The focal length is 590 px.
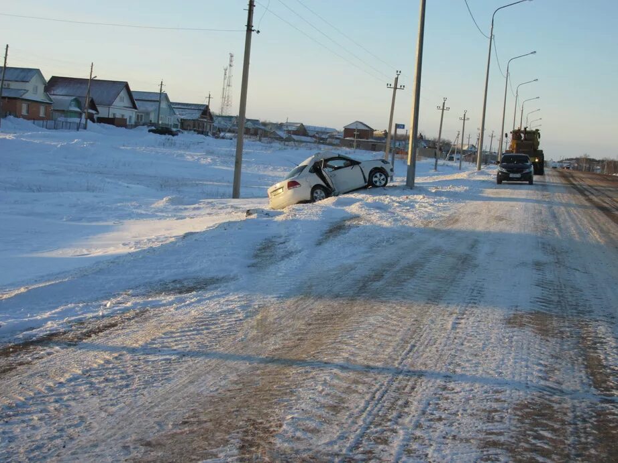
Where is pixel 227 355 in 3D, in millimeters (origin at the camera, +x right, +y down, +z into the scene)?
(-687, 1041, 4937)

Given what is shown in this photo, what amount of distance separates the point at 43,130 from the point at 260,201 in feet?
137

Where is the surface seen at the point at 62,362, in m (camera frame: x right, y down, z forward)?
(-1.98, 1.05, 4.74)

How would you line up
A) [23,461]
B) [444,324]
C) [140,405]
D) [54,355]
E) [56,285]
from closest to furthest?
[23,461]
[140,405]
[54,355]
[444,324]
[56,285]

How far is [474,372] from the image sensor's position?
4614 mm

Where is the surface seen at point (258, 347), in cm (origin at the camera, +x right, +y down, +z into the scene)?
(-44, 101, 513)

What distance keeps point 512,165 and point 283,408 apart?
25.7m

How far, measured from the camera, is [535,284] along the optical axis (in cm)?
768

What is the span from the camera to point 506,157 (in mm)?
28177

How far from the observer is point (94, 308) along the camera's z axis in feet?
20.4

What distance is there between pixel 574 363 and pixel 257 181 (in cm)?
2981

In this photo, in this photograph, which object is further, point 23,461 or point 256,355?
point 256,355

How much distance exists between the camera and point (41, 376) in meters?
4.45

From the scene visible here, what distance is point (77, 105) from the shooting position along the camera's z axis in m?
78.0

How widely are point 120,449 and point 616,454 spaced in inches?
114

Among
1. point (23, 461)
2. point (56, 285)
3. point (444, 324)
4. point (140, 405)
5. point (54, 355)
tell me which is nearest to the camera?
point (23, 461)

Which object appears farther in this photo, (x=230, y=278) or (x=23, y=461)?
(x=230, y=278)

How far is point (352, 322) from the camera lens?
19.0 feet

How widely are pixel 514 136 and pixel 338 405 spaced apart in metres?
44.9

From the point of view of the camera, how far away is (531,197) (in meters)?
19.8

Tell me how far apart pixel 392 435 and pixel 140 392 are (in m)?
1.80

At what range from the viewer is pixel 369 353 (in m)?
4.98
